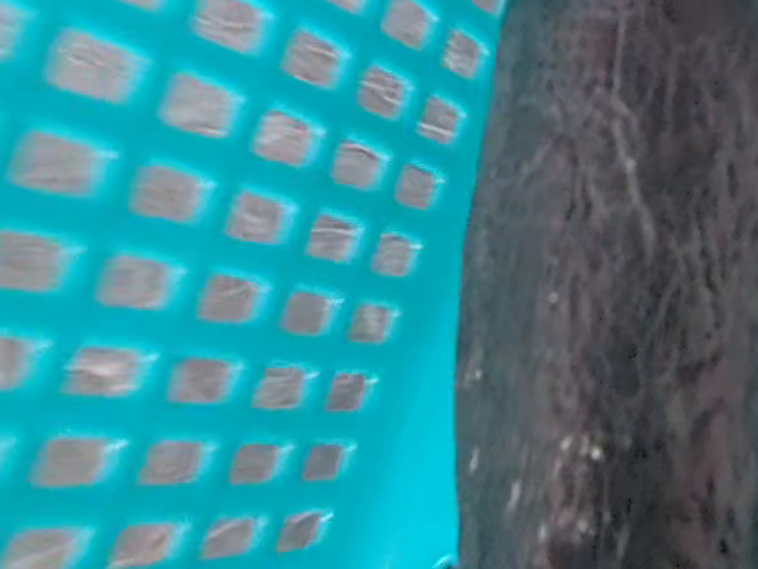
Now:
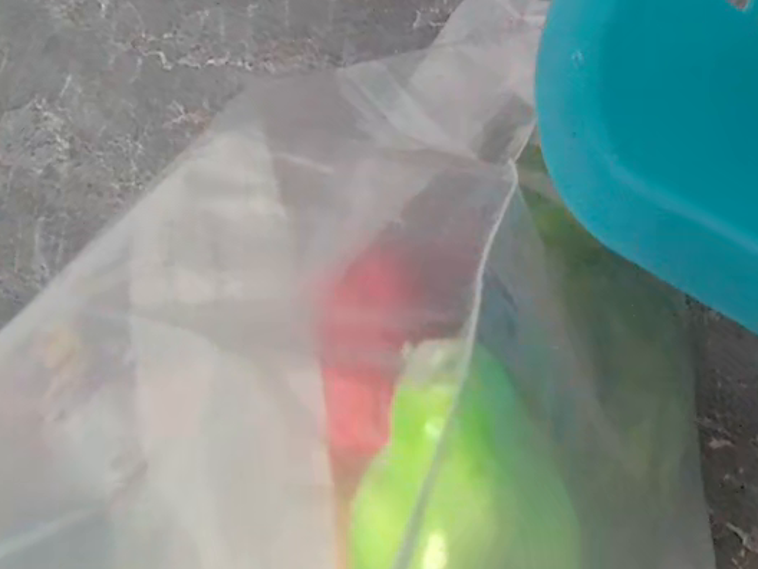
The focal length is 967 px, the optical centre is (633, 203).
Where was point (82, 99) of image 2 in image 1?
out of view
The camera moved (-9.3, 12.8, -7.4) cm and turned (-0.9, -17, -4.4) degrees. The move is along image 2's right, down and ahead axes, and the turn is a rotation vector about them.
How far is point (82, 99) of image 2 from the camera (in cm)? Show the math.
Same point in image 1: out of view, so can't triangulate
Depth ≈ 45.2 cm
